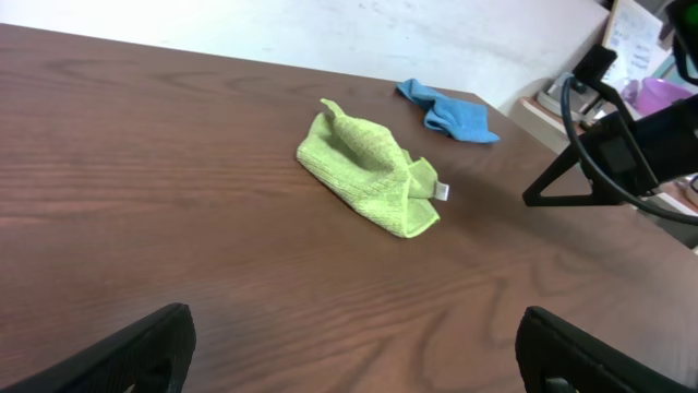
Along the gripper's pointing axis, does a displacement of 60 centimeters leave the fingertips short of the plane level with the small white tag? No
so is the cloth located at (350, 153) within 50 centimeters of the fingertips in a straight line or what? Yes
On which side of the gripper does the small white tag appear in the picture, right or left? Right
